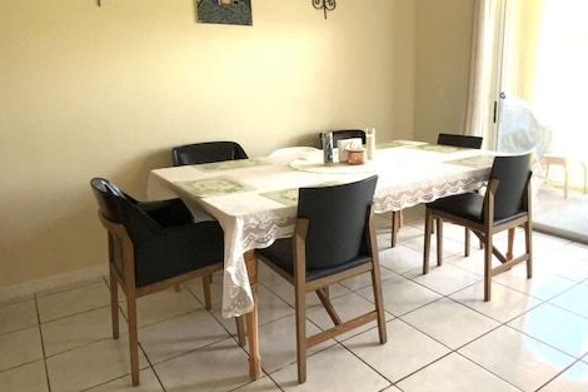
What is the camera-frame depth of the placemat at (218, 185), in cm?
209.8
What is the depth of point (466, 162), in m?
2.641
